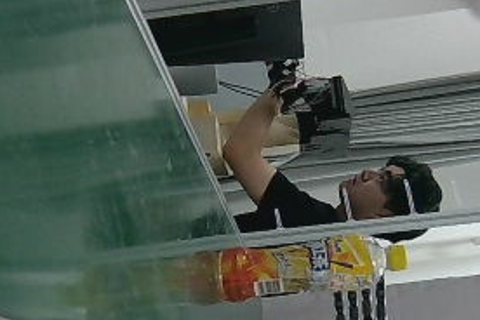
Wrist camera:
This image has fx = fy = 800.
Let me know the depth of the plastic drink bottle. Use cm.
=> 101.3 cm
